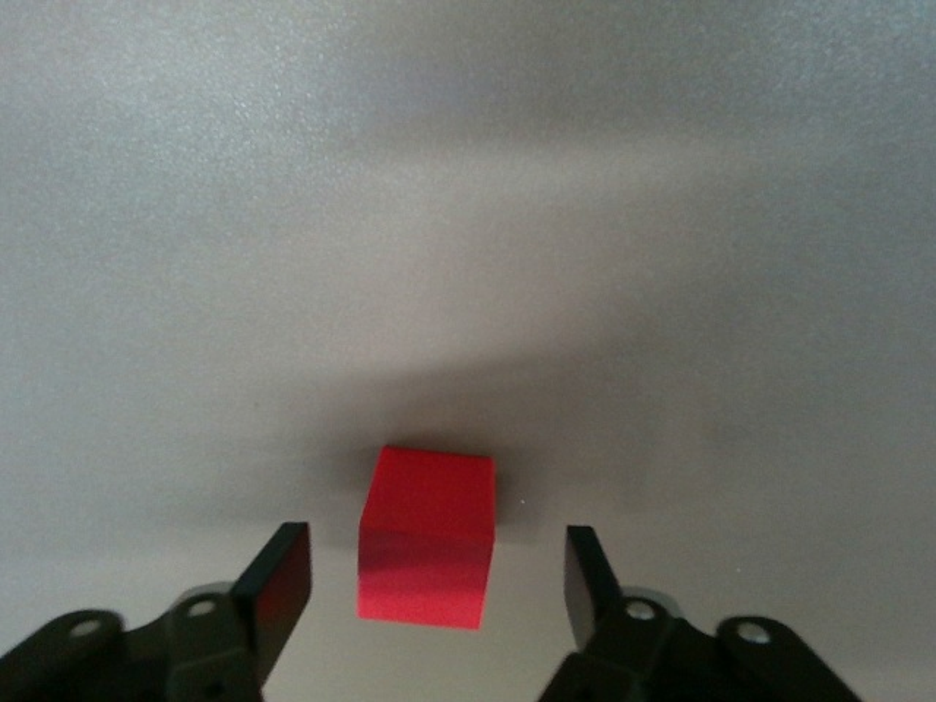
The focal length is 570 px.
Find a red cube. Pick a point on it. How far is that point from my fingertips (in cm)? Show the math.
Where the fingertips would meet: pixel (436, 571), depth ≈ 16.4 cm
Red cube: pixel (427, 519), depth ≈ 14.6 cm
Ahead = object depth - fingertip depth = 14.6 - 16.4 = -1.8 cm
Right of the fingertips ≈ -0.1 cm
Down from the fingertips ≈ -2.0 cm
Total distance = √(ahead² + right² + down²) = √((-1.8)² + (-0.1)² + (-2.0)²) = 2.7 cm
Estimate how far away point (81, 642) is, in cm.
9.8
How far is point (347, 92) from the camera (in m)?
0.129
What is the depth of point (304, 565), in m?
0.151
